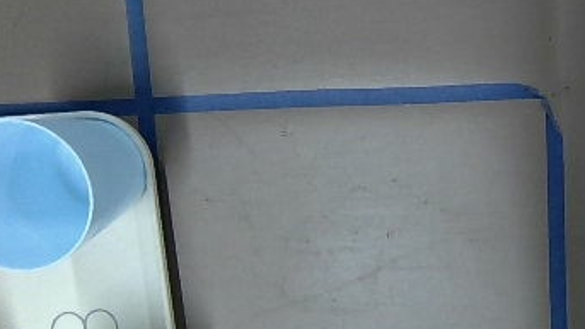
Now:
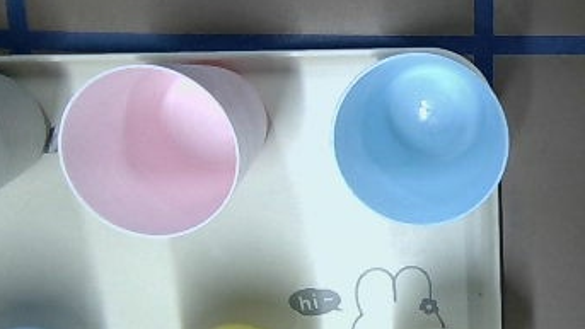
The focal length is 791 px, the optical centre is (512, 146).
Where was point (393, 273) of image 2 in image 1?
[82, 316]
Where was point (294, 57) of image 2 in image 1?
out of view
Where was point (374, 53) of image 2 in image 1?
[40, 117]
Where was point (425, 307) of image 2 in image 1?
out of view
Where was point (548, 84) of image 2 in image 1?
[207, 137]
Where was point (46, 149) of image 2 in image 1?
out of view
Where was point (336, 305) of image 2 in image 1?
out of view
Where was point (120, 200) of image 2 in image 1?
out of view
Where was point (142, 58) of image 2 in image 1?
out of view
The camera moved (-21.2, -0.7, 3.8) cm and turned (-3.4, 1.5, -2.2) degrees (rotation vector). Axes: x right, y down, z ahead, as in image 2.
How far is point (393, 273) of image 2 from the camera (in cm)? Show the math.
Same point in image 1: (82, 316)
Lens distortion: small
With the camera's turn undone = (82, 316) rotated by (3.4, -1.5, 2.2) degrees = (54, 253)
Shift in x = 54 - 393 = -339 px
Pixels from centre = 54 - 512 = -458 px
Depth = (focal length · move right - pixels from centre · move ahead) / shift = (791 · (-21.2) - (-458) · 3.8) / (-339) = (-16769.2 - (-1740.4)) / (-339) = -15028.8 / (-339) = 44.3 cm
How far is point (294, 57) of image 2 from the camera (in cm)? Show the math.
Same point in image 1: out of view, so can't triangulate
Depth ≈ 41.6 cm
